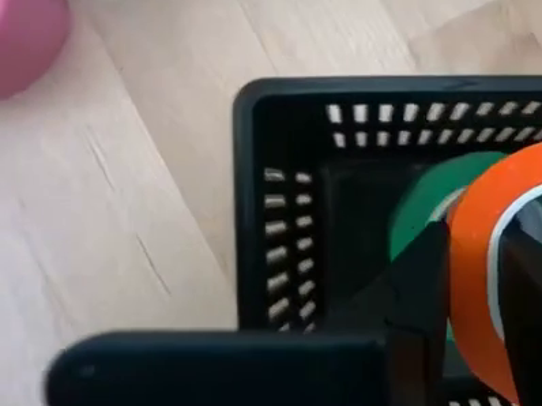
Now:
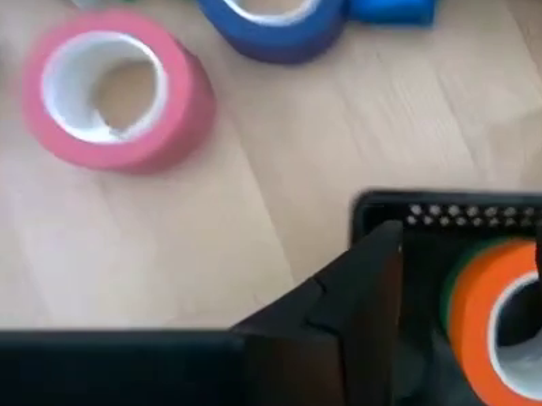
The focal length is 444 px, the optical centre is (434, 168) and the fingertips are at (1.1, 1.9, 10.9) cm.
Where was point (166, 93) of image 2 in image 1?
out of view
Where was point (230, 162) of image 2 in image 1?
[98, 82]
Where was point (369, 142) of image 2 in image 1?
[282, 47]
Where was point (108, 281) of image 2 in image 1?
out of view
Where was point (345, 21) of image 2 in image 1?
out of view
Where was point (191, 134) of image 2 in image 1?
[37, 45]
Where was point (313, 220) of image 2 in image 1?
[217, 151]
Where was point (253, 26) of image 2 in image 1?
out of view
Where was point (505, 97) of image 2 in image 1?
out of view
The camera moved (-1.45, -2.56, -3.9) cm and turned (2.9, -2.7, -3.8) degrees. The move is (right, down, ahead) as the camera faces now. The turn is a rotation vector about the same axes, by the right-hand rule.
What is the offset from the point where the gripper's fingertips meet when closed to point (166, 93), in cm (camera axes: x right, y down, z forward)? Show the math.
Match in image 1: out of view, so can't triangulate
Depth ~ 16.8 cm
Right of the camera = (x - centre x) * depth / focal length = (166 - 434) * 16.8 / 444 = -10.1 cm
Down from the camera = (y - centre y) * depth / focal length = (93 - 168) * 16.8 / 444 = -2.8 cm
From the fingertips = (right, down, depth) - fingertips = (-10.1, -2.8, 16.8) - (1.1, 1.9, 10.9) = (-11.2, -4.7, 5.9) cm
Between the fingers? no
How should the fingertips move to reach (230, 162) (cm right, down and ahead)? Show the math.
Match in image 1: (98, 82)
Lens distortion: small
Without the rotation = (98, 82) rotated by (-2.9, 2.7, 3.8) degrees = (138, 87)
Shift in x = 138 - 230 = -92 px
Pixels from centre = 138 - 434 = -296 px
Depth = (focal length * move right - pixels from centre * move ahead) / shift = (444 * (-1.45) - (-296) * (-3.9)) / (-92) = (-643.8 - 1154.4) / (-92) = -1798.2 / (-92) = 19.5 cm
Right of the camera = (x - centre x) * depth / focal length = (230 - 434) * 19.5 / 444 = -9.0 cm
Down from the camera = (y - centre y) * depth / focal length = (162 - 168) * 19.5 / 444 = -0.3 cm
From the fingertips = (right, down, depth) - fingertips = (-9.0, -0.3, 19.5) - (1.1, 1.9, 10.9) = (-10.1, -2.2, 8.6) cm
Between the fingers? no
